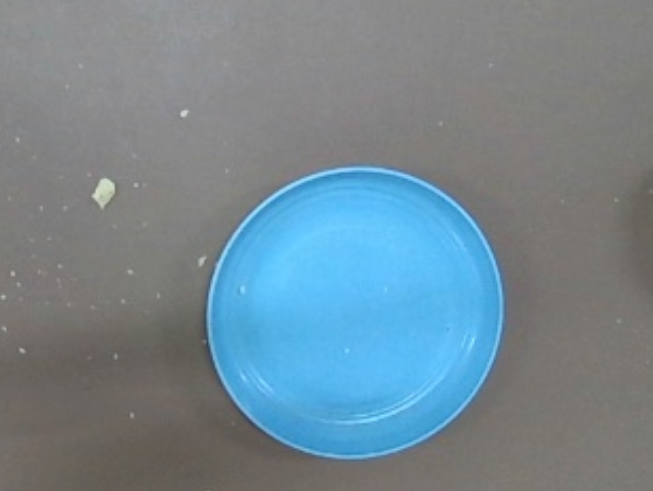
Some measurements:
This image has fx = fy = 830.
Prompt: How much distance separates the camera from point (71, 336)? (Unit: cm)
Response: Point (71, 336) sits about 54.9 cm away.

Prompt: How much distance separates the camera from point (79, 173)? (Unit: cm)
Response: Point (79, 173) sits about 53.7 cm away.

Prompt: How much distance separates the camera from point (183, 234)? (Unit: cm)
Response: Point (183, 234) sits about 55.4 cm away.

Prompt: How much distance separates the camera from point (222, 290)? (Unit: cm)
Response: Point (222, 290) sits about 54.9 cm away.

